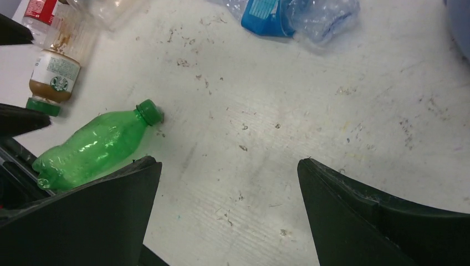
Which way should the gripper drift, left or right, to steer clear of the green bottle at (x=71, y=164)? -> right
Is the green bottle at (x=71, y=164) inside a full-height crop that spans from the image's right edge to the gripper? -> no
